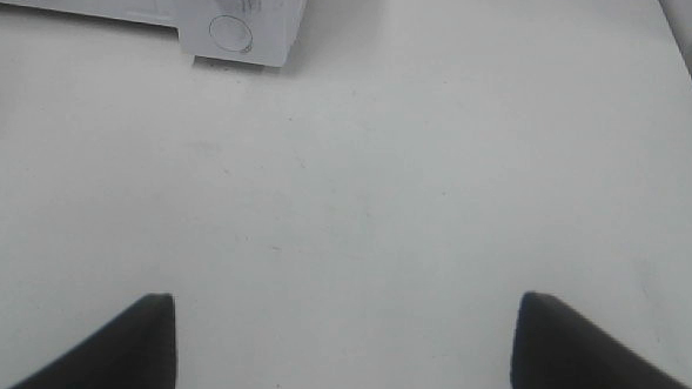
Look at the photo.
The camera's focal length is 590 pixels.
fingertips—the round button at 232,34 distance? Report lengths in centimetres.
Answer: roughly 42 centimetres
